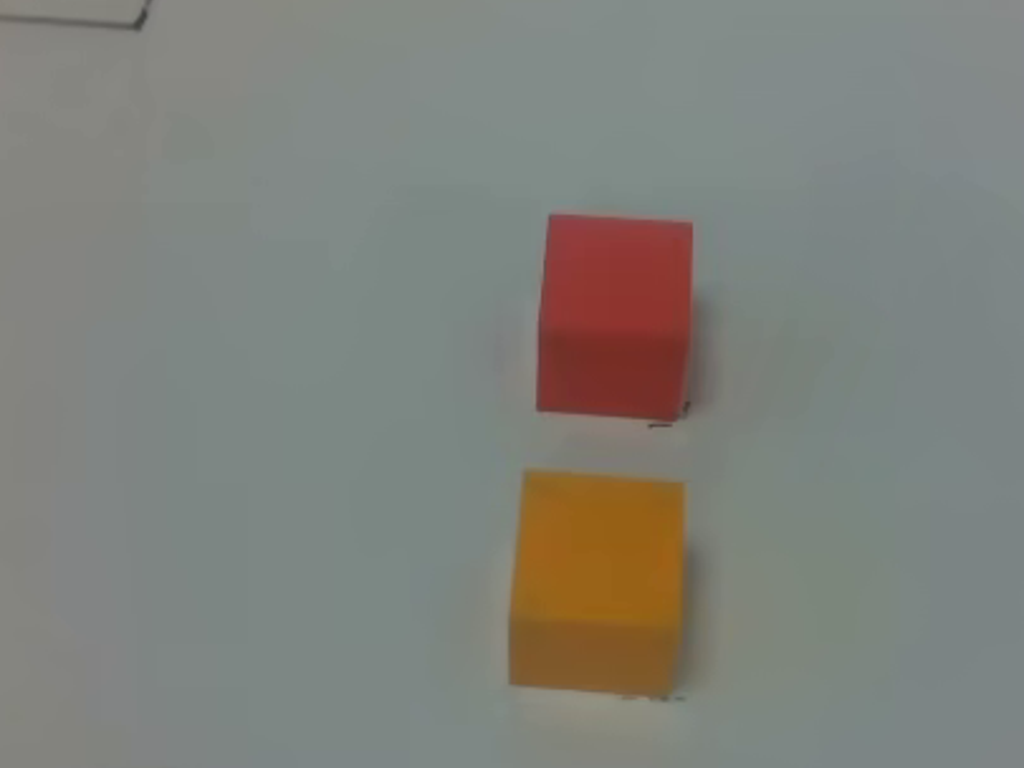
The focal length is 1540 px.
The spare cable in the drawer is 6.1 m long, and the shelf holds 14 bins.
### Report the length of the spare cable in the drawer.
The spare cable in the drawer is 6.1 m long.

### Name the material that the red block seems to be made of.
Painted wood or plastic

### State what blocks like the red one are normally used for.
They are normally used for stacking and building in play.

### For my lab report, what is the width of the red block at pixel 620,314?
I'd put it at 4.0 cm.

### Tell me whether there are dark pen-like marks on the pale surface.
Yes, there are a few dark marks on the surface.

